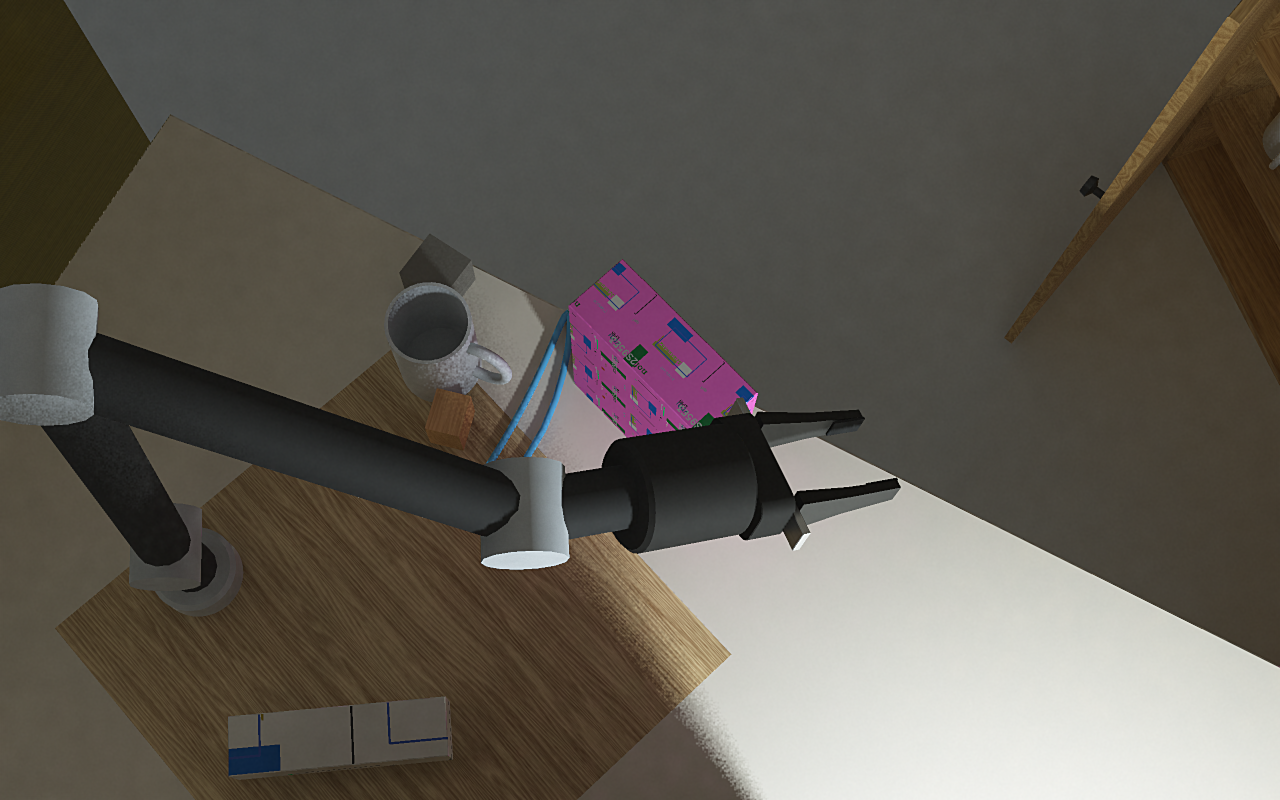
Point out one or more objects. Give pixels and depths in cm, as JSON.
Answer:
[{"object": "box", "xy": [647, 359], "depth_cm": 120.5}, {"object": "block", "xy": [438, 266], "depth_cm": 138.6}]

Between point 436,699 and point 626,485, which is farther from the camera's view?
point 436,699

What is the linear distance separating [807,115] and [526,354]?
1.171 m

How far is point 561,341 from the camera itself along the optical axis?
1415 mm

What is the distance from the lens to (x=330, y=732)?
1.271 meters

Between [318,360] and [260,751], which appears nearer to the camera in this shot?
[260,751]

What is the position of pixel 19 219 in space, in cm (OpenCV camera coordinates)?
(-57.6, -16.8, 147.0)

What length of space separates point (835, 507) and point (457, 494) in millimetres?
270

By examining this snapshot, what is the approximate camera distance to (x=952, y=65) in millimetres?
2481

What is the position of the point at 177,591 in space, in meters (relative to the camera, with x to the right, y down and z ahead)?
(-0.382, 0.158, 1.306)

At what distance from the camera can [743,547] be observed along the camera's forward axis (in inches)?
53.58

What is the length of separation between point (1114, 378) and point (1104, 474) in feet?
0.488

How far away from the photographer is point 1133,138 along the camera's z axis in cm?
244.8

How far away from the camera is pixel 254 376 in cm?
140.0

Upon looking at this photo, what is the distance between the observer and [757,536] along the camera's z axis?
103.5 centimetres

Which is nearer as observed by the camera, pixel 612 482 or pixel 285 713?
pixel 612 482

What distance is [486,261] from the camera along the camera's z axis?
2.368m

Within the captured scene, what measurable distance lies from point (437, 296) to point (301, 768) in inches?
15.80
